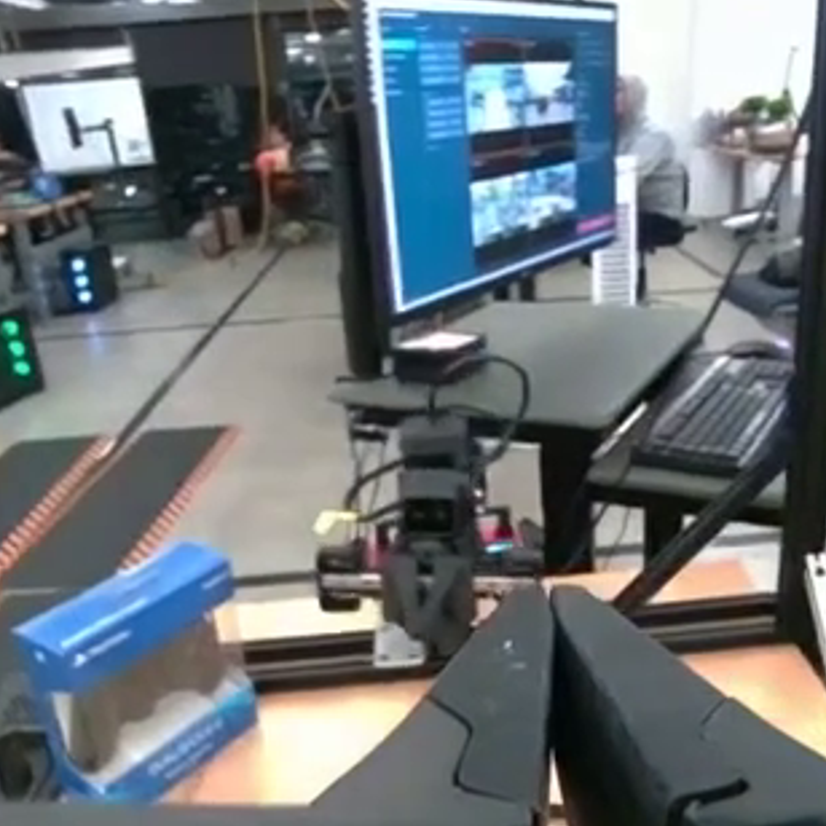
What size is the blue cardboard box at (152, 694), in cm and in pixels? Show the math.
Physical size ≈ 19.3 cm
Opposite edges: (114, 578), (181, 779)
Size in the image = √((181 - 114)² + (779 - 578)²) = 212 px
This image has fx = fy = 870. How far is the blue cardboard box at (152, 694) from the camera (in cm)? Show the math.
Depth = focal length × physical size / size in the image = 870 × 19.3 / 212 = 79.2 cm
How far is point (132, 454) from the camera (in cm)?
369.2
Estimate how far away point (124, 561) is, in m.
2.832
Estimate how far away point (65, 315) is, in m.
5.848
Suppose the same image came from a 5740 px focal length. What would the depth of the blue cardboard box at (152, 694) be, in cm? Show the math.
Depth = focal length × physical size / size in the image = 5740 × 19.3 / 212 = 522.6 cm
